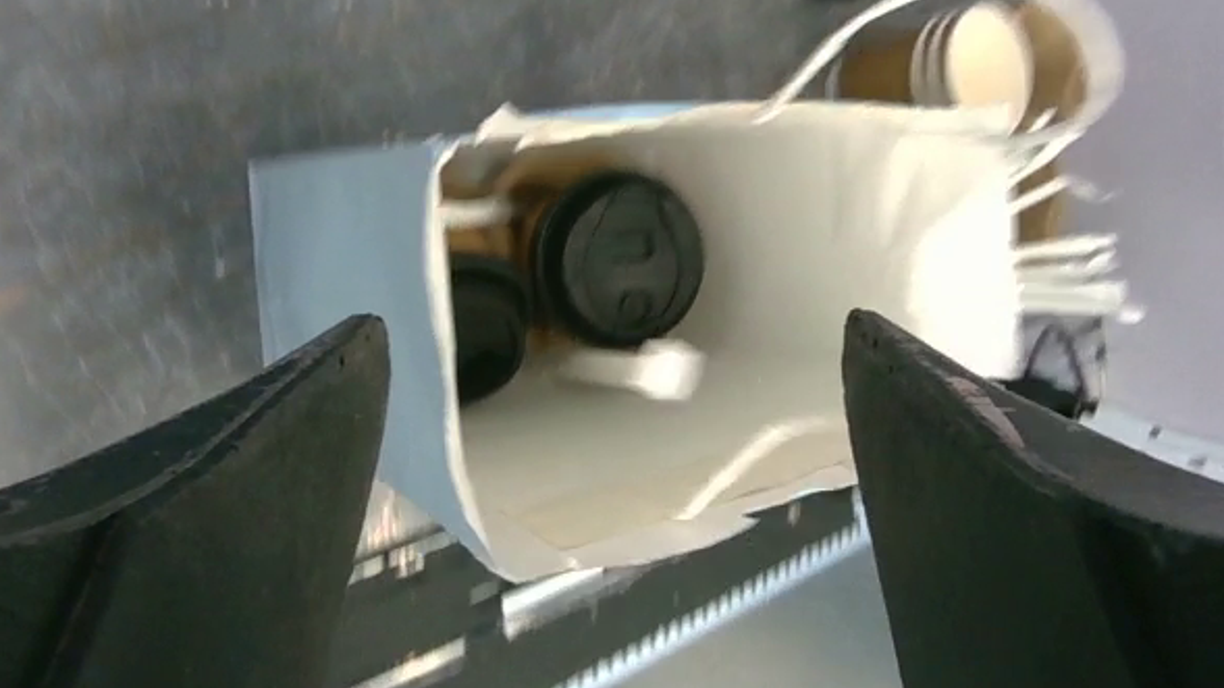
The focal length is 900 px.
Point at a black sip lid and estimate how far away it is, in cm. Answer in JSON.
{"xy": [618, 258], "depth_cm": 42.3}
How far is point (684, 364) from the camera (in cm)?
41.4
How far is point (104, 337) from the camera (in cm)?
40.4
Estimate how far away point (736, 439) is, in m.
0.331
